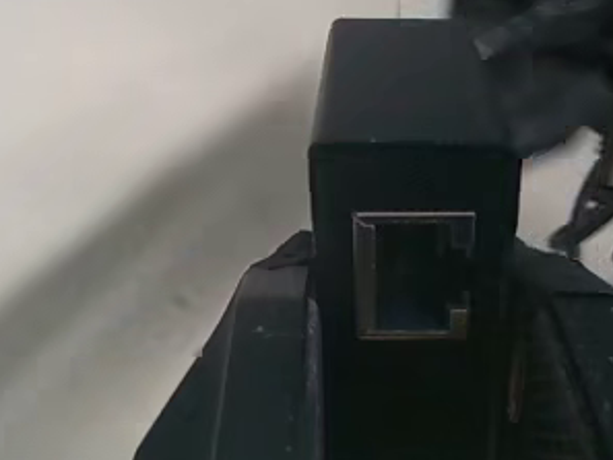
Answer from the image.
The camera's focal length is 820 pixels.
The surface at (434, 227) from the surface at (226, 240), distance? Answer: roughly 0.186 m
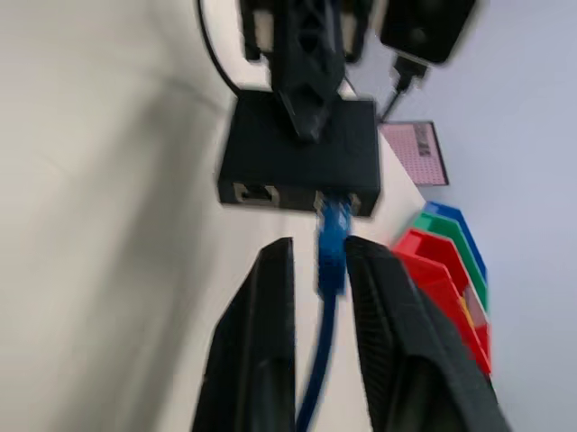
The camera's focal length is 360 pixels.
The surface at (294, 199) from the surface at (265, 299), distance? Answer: roughly 0.054 m
